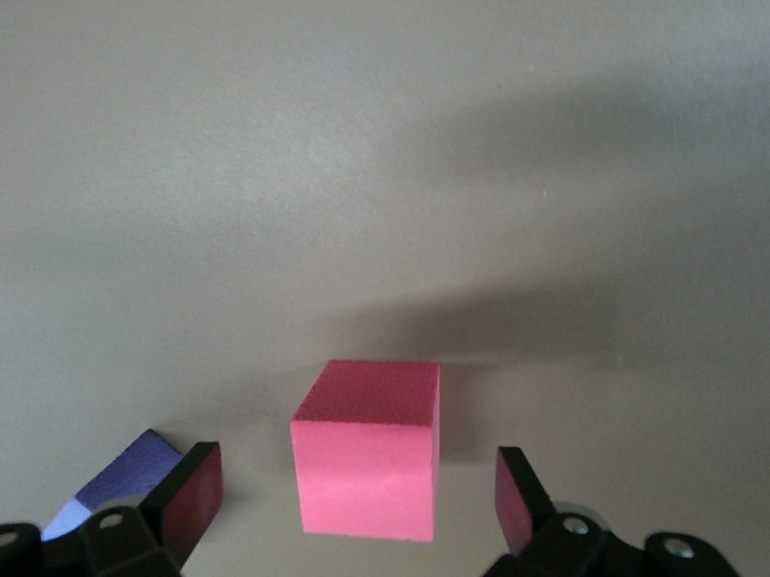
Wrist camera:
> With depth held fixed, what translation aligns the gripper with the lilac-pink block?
1 mm to the right, 6 mm up
